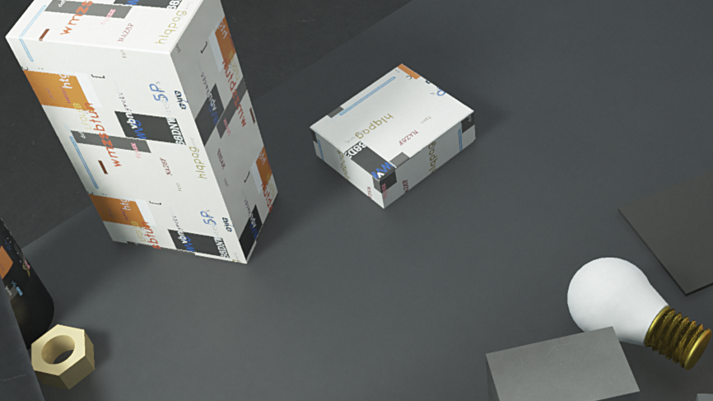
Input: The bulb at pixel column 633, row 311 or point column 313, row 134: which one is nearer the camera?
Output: bulb at pixel column 633, row 311
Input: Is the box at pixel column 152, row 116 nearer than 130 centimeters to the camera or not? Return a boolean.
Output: true
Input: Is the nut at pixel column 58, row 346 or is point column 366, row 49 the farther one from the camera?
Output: point column 366, row 49
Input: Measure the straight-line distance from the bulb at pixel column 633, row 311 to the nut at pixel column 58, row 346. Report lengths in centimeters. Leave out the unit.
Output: 34.0
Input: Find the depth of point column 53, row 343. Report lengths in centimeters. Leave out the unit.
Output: 58.5
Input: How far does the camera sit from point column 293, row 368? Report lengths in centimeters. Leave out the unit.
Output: 56.4
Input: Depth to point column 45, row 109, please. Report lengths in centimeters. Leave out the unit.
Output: 55.6
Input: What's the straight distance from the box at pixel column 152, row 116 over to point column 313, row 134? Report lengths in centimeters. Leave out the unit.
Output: 15.1
